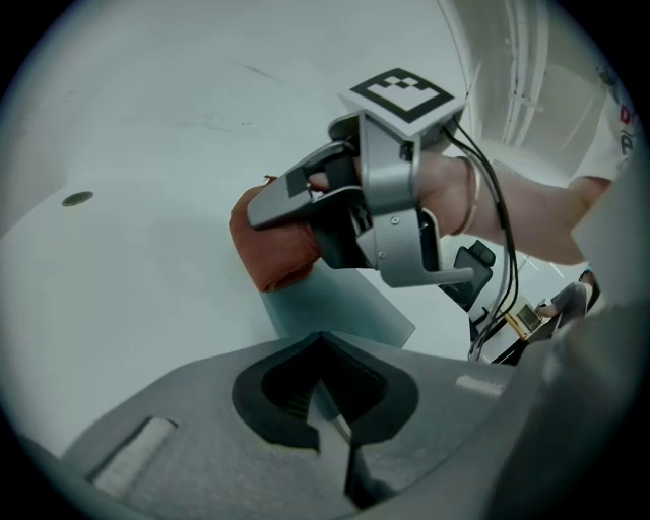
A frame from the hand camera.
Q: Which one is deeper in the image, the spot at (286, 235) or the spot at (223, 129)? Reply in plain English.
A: The spot at (223, 129) is further.
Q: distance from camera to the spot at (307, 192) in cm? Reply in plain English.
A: It's roughly 11.0 cm from the lens.
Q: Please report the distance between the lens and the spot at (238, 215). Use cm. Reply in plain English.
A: Estimated at 14.4 cm.
